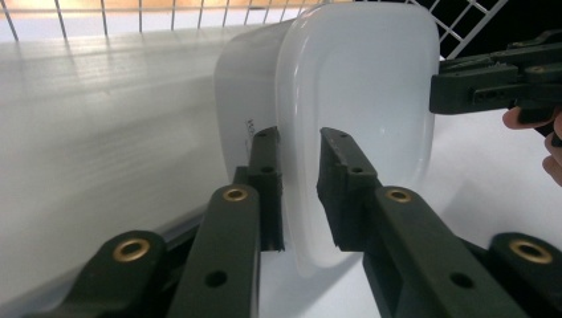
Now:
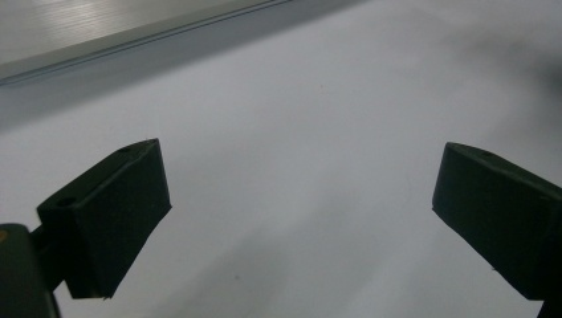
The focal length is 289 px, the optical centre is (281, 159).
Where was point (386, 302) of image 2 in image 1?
out of view
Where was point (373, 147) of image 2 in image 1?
out of view
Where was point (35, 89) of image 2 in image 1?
out of view
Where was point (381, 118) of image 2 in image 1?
out of view
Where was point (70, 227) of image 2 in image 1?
on the gripper
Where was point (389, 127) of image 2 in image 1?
out of view
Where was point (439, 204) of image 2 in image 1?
on the gripper
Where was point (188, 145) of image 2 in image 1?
out of view
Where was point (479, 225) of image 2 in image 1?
on the gripper
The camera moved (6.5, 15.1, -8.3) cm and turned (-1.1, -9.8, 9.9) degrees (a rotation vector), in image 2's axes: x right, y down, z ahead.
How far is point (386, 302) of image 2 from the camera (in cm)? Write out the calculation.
Match in image 1: out of view, so can't triangulate
Depth ~ 13.3 cm
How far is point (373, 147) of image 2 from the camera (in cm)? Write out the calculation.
Match in image 1: out of view, so can't triangulate
Depth ~ 19.3 cm
